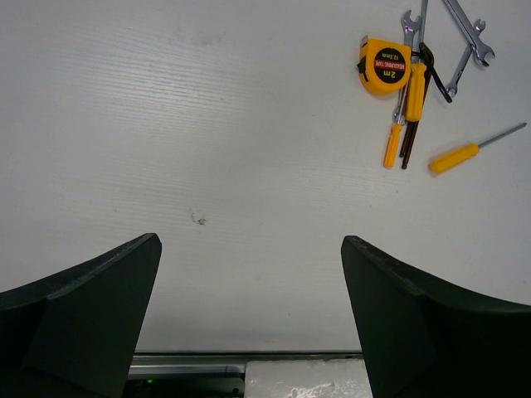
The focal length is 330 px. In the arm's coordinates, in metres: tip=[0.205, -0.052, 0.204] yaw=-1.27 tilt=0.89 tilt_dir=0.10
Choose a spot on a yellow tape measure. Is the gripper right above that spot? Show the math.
Yellow tape measure: at (384, 65)
Going straight down, the gripper lands at: (212, 217)
Error right in the image ≈ 0.185 m
Error up in the image ≈ 0.168 m
Image right, in the arm's axes = (cos(yaw), sin(yaw)) = (cos(-1.27), sin(-1.27)) = (0.296, -0.955)
Image up, in the arm's axes = (-sin(yaw), cos(yaw)) = (0.955, 0.296)
Move = error right · image right + error up · image up = 0.185 · (0.296, -0.955) + 0.168 · (0.955, 0.296) = (0.215, -0.127) m
Target = tip + move = (0.205, -0.052) + (0.215, -0.127) = (0.420, -0.179) m
Distance to move = √(0.215² + (-0.127)²) = 0.250 m
Lined up (within 0.02 m)? 0.250 ≥ 0.02, so no
